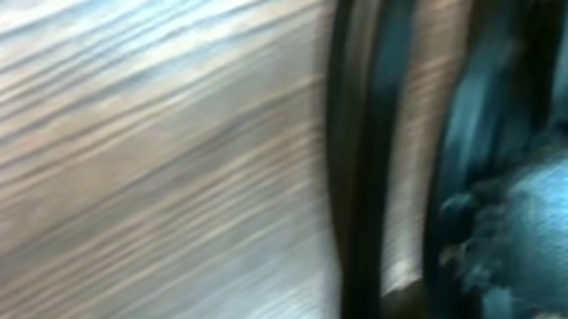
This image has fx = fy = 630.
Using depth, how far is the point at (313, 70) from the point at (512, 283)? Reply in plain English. About 7.9 inches apart.
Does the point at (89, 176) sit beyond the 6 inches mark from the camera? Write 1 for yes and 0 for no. 1
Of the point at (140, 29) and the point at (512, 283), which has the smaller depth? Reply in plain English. the point at (512, 283)
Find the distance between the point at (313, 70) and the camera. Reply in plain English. I'd estimate 10.4 inches.
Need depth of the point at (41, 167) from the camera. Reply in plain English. 9.8 inches, roughly.
